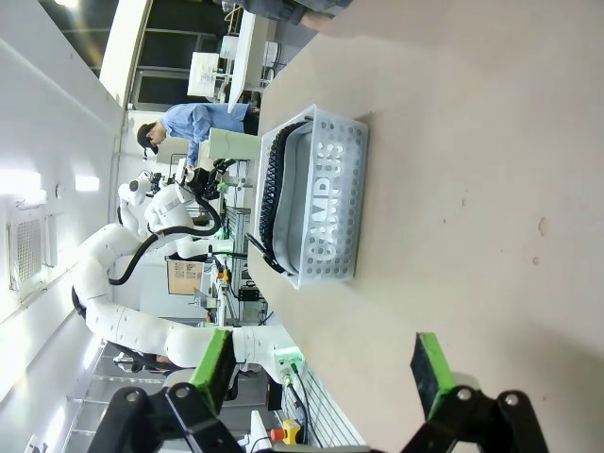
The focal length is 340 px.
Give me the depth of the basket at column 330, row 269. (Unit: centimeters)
The camera is 40.8 centimeters from the basket at column 330, row 269.
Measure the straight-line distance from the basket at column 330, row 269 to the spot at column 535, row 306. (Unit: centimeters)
About 25.3 centimeters apart.
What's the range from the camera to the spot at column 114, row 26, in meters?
Maybe 3.520 meters.
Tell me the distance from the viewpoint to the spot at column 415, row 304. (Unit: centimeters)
Its depth is about 32.5 centimeters.
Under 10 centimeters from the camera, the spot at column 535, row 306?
No.
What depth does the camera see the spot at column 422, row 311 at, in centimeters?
Estimated at 31.2 centimeters.
